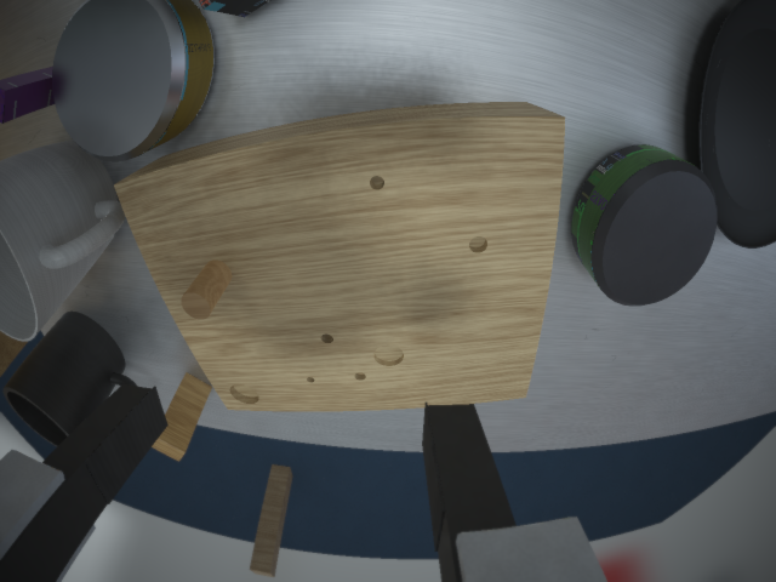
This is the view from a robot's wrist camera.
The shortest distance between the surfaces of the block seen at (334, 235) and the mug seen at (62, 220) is 1 centimetre.
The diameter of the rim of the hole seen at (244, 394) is 2 centimetres.
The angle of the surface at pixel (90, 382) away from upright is 1 degree.
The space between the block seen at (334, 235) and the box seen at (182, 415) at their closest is 5 centimetres.
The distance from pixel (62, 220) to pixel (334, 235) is 14 centimetres.
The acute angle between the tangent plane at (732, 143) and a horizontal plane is 0 degrees.
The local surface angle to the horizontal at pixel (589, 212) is 90 degrees.
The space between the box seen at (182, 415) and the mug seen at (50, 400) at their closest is 2 centimetres.
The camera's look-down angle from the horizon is 55 degrees.
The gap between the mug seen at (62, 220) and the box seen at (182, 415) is 11 centimetres.
